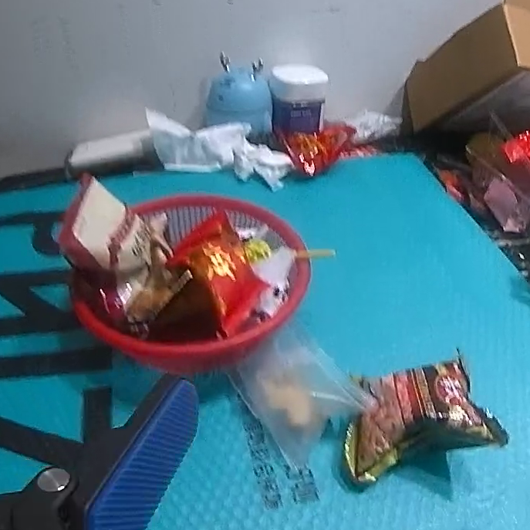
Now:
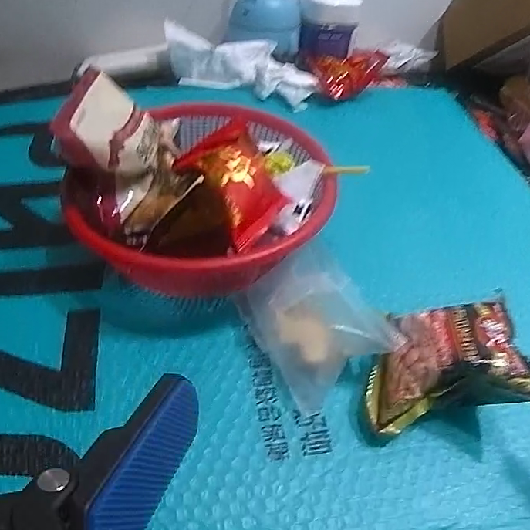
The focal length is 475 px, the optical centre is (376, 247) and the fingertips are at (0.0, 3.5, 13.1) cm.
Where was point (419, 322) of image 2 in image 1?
[385, 385]
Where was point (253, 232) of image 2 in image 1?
[238, 317]
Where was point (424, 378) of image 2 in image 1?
[392, 432]
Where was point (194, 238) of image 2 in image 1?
[187, 319]
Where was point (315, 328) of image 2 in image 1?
[298, 395]
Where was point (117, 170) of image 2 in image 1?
[117, 269]
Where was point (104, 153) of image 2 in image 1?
[104, 256]
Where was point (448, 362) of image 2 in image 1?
[410, 418]
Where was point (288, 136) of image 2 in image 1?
[264, 223]
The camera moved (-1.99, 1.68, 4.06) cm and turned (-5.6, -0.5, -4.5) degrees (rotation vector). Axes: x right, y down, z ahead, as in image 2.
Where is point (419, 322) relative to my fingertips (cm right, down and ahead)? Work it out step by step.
In image 1: (385, 385)
Lens distortion: small
Corrected for the turn = (385, 385) rotated by (5.6, 0.5, 4.5) degrees = (380, 336)
Parallax in x = 380 - 419 = -39 px
Pixels from centre = 380 - 376 = 4 px
Depth = (focal length · move right - pixels from centre · move ahead) / parallax = (475 · (-1.99) - 4 · 4.06) / (-39) = (-945.25 - 16.24) / (-39) = -961.49 / (-39) = 24.7 cm
Right of the camera = (x - centre x) · depth / focal length = (419 - 376) · 24.7 / 475 = 2.2 cm
Down from the camera = (y - centre y) · depth / focal length = (322 - 247) · 24.7 / 475 = 3.9 cm
From the fingertips = (right, down, depth) - fingertips = (2.2, 3.9, 24.7) - (0.0, 3.5, 13.1) = (2.2, 0.4, 11.6) cm
Between the fingers? no
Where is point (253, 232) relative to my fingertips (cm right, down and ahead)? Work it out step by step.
In image 1: (238, 317)
Lens distortion: too large to triangulate
Depth by eye ≈ 24.7 cm
Right of the camera ≈ -6.6 cm
Down from the camera ≈ -0.8 cm
From the fingertips = (right, down, depth) - fingertips = (-6.6, -0.8, 24.7) - (0.0, 3.5, 13.1) = (-6.6, -4.3, 11.6) cm
Between the fingers? no
